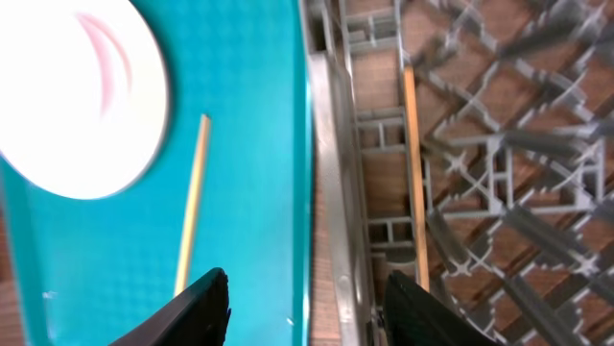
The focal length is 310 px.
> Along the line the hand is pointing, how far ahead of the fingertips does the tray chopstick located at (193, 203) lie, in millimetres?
It's 162 millimetres.
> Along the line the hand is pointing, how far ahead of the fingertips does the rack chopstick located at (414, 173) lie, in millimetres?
It's 130 millimetres.
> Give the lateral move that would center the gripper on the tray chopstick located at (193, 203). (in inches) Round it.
My estimate is 4 inches left.
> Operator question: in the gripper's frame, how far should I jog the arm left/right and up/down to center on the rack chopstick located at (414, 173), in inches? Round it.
Go 3 inches right and 1 inch down.
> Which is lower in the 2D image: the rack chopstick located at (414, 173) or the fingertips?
The fingertips are lower in the 2D image.
